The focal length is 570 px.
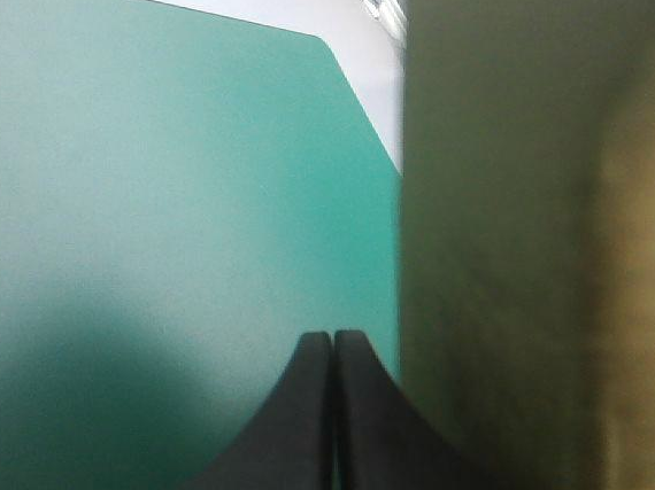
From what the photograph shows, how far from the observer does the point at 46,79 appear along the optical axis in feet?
1.364

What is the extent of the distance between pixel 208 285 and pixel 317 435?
1.224 ft

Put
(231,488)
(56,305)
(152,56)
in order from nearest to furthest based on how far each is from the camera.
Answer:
(231,488) → (56,305) → (152,56)

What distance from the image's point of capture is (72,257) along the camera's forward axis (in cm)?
36.6

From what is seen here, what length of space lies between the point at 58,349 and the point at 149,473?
90 mm

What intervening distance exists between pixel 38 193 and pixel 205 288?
0.439 feet

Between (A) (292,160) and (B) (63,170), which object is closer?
(B) (63,170)

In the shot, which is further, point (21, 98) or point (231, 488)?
point (21, 98)

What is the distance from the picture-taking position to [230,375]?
418 mm

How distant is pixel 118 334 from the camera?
14.43 inches

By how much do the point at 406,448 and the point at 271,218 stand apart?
47.2 cm

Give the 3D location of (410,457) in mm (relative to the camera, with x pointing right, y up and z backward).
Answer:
(11, -27, -73)

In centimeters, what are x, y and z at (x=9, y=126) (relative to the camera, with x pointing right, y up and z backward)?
(-20.8, 7.8, -37.4)

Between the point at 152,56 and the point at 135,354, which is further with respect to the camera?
the point at 152,56

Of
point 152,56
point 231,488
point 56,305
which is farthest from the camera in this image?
point 152,56

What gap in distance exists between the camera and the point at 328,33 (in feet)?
2.899

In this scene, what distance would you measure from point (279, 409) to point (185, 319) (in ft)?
1.114

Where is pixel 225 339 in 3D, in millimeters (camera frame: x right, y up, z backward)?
(-76, -71, -431)

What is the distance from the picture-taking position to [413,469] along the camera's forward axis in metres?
0.070

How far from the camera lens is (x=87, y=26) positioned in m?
0.476

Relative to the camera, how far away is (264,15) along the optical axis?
0.742m

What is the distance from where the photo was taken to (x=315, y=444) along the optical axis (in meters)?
0.078

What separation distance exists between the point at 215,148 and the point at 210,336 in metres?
0.191
